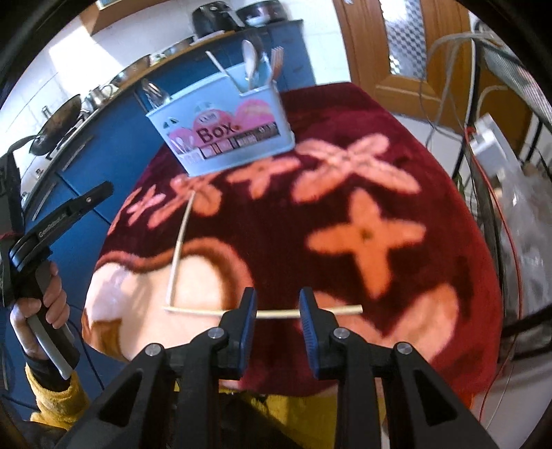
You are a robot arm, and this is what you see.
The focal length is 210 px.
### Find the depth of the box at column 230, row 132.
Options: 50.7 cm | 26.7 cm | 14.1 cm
26.7 cm

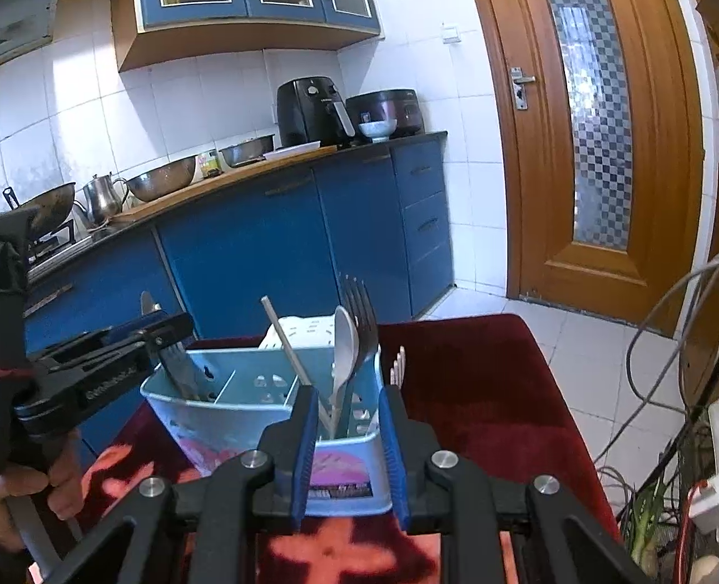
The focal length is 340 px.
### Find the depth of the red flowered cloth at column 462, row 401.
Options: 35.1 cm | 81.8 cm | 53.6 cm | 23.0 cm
35.1 cm

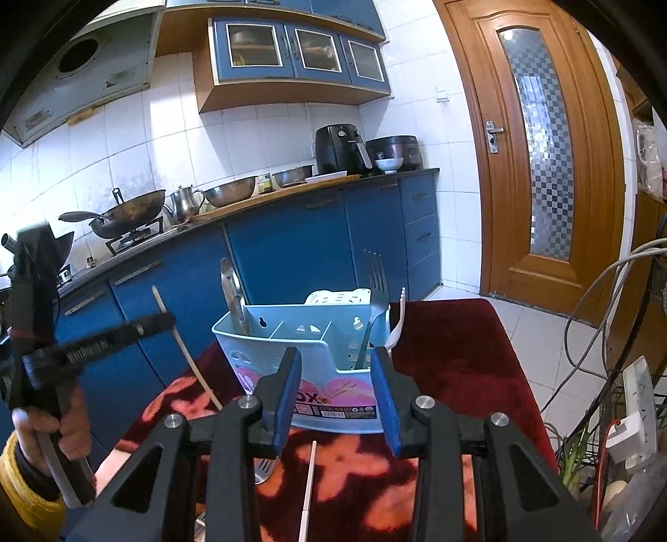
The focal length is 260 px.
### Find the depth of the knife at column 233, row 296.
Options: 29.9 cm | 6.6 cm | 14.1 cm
29.9 cm

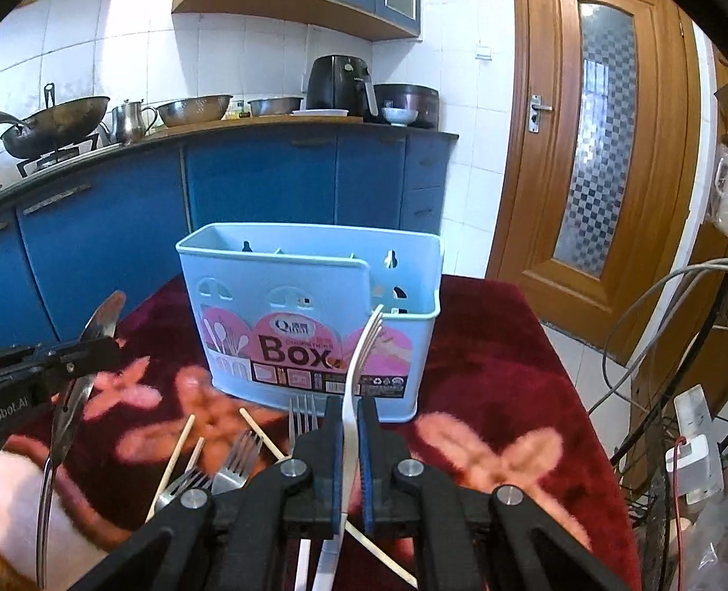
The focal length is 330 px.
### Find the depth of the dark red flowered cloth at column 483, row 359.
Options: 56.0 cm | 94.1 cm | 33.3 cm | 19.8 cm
33.3 cm

